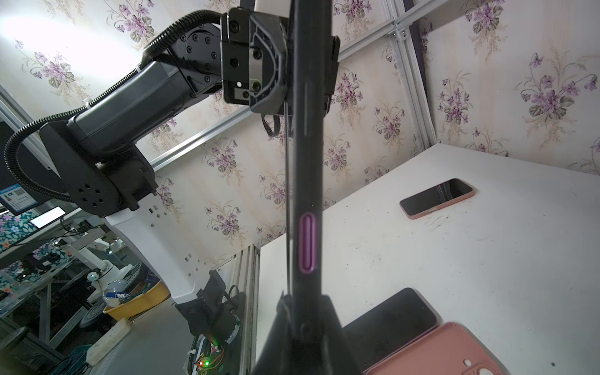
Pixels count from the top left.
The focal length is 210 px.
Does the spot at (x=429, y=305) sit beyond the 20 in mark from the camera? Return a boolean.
false
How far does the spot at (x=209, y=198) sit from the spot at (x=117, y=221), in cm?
Just about 37.9 cm.
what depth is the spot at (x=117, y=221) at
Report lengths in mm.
Looks like 332 mm.
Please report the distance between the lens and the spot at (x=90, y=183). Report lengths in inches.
About 11.4 in from the camera.
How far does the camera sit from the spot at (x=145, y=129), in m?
Somewhere near 0.283 m.
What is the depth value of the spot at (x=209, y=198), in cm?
The spot at (x=209, y=198) sits about 71.0 cm away.
